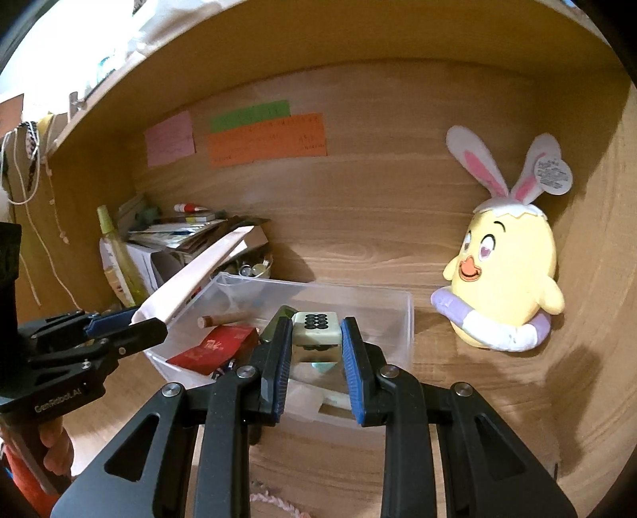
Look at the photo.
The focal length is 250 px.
From the lens, pixel (134, 285) is about 34.8 cm away.
The camera sees pixel (281, 139) at a depth of 32.8 cm.
Going straight from pixel (215, 261) to pixel (177, 322) covers 13.6 cm.
Taking pixel (177, 322) as the reference, pixel (404, 243) is farther away by 10.7 cm.
The segment joining pixel (134, 285) and pixel (223, 65) has a length of 37.2 cm.
Between pixel (215, 261) and pixel (387, 290), the one more in the foreground is pixel (215, 261).
distance from pixel (281, 139) to pixel (387, 290) is roughly 25.7 cm
